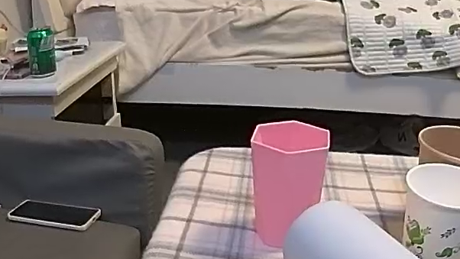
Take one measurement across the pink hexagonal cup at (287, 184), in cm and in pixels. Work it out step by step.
True size ≈ 5.7 cm
Edges: (253, 184), (323, 184)
Size in pixels = 323 - 253 = 70 px
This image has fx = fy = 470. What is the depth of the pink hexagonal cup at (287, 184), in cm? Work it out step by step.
Depth = focal length * true size / size in pixels = 470 * 5.7 / 70 = 38.3 cm
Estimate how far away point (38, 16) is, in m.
1.411
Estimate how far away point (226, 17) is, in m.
1.427
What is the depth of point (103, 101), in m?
1.409
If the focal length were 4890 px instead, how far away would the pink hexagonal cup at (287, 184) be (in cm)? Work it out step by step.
Depth = focal length * true size / size in pixels = 4890 * 5.7 / 70 = 398.2 cm
